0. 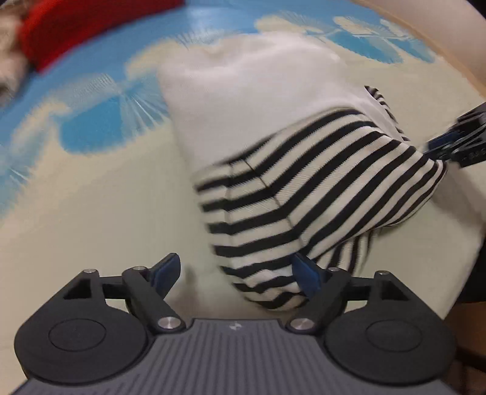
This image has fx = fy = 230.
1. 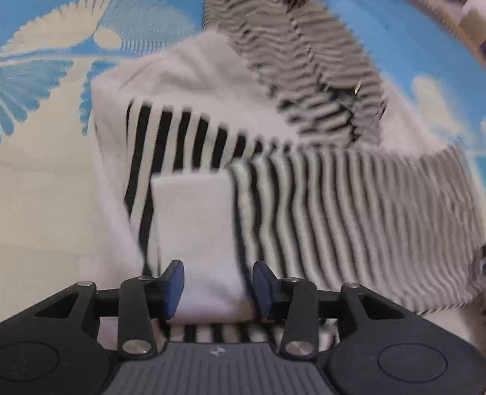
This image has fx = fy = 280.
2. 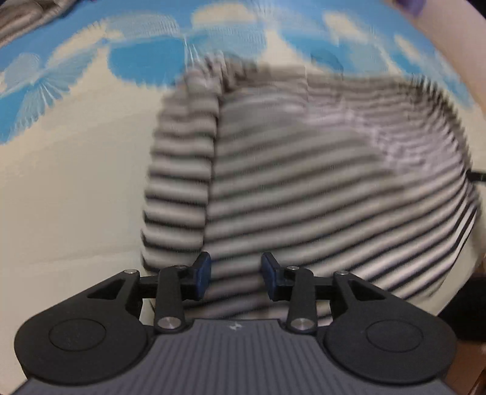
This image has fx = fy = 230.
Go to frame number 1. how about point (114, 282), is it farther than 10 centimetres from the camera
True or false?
true
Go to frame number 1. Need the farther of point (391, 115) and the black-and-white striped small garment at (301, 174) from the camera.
point (391, 115)
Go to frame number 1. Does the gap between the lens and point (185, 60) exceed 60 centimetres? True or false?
false
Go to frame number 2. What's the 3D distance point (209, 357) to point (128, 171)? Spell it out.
eighteen centimetres
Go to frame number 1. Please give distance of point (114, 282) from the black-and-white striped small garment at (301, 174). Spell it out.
fifteen centimetres
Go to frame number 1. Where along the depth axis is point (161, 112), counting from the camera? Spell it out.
twenty-one centimetres
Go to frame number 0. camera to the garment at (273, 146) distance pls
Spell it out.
fifteen centimetres
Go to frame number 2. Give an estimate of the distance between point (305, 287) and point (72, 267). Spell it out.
eighteen centimetres
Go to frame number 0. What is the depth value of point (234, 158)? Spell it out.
fifteen centimetres
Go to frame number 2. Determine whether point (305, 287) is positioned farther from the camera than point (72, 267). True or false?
false
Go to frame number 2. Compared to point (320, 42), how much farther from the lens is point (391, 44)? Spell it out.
nine centimetres
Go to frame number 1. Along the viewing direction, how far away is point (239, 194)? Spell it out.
eighteen centimetres
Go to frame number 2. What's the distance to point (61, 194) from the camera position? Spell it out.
seventeen centimetres
